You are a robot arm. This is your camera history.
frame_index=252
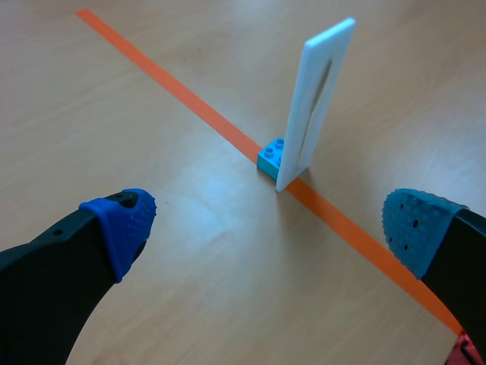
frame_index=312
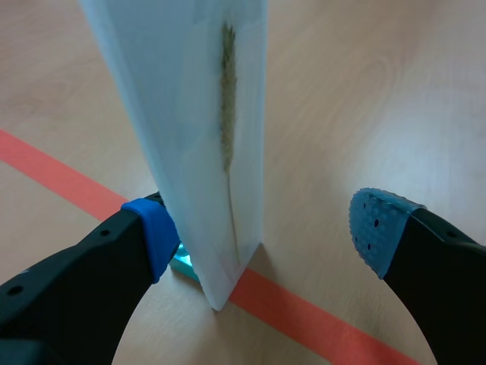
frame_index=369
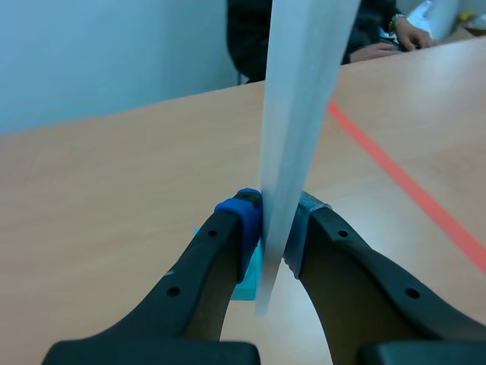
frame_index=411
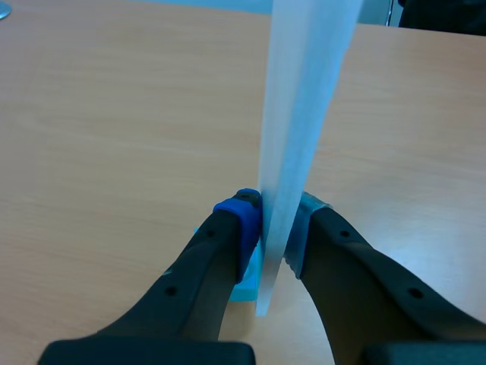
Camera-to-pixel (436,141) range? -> 0.244 metres.
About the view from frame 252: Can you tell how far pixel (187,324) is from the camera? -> 0.216 metres.
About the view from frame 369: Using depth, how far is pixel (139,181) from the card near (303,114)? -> 0.304 metres.
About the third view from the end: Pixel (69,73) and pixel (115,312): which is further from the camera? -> Pixel (69,73).
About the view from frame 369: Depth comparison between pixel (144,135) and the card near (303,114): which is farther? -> Pixel (144,135).
